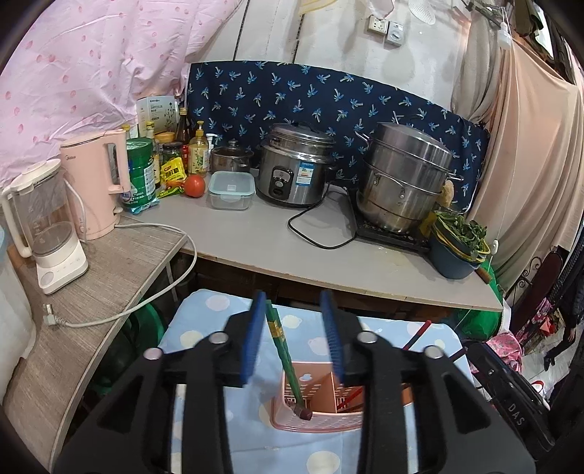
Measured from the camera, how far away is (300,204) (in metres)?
0.75

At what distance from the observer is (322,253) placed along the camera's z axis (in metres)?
0.58

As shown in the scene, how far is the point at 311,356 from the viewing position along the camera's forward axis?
371 millimetres

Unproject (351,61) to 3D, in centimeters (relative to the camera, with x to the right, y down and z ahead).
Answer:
(26.5, -78.9, 76.1)

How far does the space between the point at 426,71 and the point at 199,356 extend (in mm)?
1259

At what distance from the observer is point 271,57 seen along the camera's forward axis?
30.80 inches

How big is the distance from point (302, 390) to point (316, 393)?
22 millimetres

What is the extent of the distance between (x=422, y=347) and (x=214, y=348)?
0.51 m

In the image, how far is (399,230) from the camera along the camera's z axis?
664 millimetres

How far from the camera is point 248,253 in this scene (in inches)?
20.73

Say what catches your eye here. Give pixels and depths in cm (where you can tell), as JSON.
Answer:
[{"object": "steel steamer pot", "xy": [405, 182], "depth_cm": 56.4}, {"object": "grey counter", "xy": [277, 248], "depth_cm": 56.7}, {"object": "rice cooker", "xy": [296, 168], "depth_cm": 67.0}, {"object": "clear food box", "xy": [230, 190]}, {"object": "pink perforated utensil holder", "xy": [321, 412]}, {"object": "white blender", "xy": [47, 226]}]

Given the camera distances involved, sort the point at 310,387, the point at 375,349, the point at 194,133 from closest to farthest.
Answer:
the point at 375,349 < the point at 310,387 < the point at 194,133

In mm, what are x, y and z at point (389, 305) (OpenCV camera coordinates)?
(328, 233, 687)

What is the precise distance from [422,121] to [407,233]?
0.53 metres

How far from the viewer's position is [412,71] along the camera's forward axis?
73.2 cm

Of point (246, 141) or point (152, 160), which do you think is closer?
point (152, 160)

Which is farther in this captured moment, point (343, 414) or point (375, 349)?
point (343, 414)

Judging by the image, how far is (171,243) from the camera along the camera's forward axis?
1.488 feet
